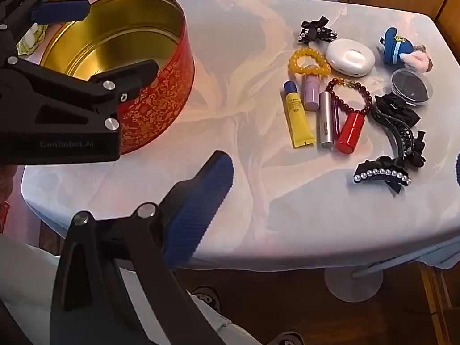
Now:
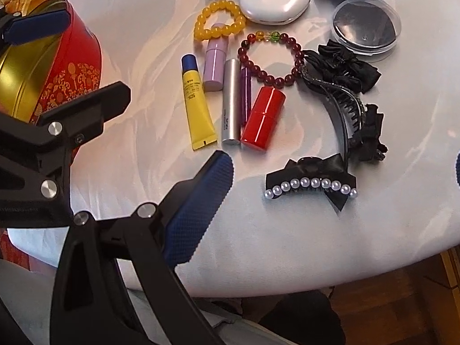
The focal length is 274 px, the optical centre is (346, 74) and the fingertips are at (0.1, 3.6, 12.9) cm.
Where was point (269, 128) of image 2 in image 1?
[356, 138]
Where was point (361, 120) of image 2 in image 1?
[413, 140]
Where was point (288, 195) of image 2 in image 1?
[368, 180]
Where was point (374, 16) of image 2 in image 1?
[416, 82]
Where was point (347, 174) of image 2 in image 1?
[405, 169]
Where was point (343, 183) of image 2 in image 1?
[403, 174]
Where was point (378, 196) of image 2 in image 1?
[418, 189]
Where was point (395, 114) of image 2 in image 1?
[426, 143]
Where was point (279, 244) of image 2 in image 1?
[357, 213]
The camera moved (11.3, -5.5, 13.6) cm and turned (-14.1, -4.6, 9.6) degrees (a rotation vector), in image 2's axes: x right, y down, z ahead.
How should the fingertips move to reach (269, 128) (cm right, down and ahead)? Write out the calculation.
Same point in image 1: (356, 138)
Lens distortion: small
Corrected for the turn = (356, 138) rotated by (14.1, 4.6, -9.6) degrees = (382, 66)
Shift in x = 382 - 269 = 113 px
Pixels from centre = 382 - 346 = 36 px
Depth = (focal length * move right - pixels from centre * move ahead) / shift = (274 * 11.3 - 36 * 13.6) / 113 = (3096.2 - 489.6) / 113 = 2606.6 / 113 = 23.1 cm
Right of the camera ≈ -6.7 cm
Down from the camera ≈ 4.8 cm
From the fingertips = (right, down, depth) - fingertips = (-6.7, 4.8, 23.1) - (0.1, 3.6, 12.9) = (-6.8, 1.2, 10.2) cm
Would closing now pinch that exact spot? no
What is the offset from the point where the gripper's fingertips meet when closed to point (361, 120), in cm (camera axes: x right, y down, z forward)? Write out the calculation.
Same point in image 1: (413, 140)
Lens distortion: small
Corrected for the turn = (413, 140) rotated by (14.1, 4.6, -9.6) degrees = (440, 58)
Shift in x = 440 - 361 = 79 px
Pixels from centre = 440 - 346 = 94 px
Depth = (focal length * move right - pixels from centre * move ahead) / shift = (274 * 11.3 - 94 * 13.6) / 79 = (3096.2 - 1278.4) / 79 = 1817.8 / 79 = 23.0 cm
Right of the camera = (x - centre x) * depth / focal length = (361 - 346) * 23.0 / 274 = 1.3 cm
Down from the camera = (y - centre y) * depth / focal length = (120 - 74) * 23.0 / 274 = 3.9 cm
From the fingertips = (right, down, depth) - fingertips = (1.3, 3.9, 23.0) - (0.1, 3.6, 12.9) = (1.2, 0.3, 10.1) cm
Would closing now pinch that exact spot? no
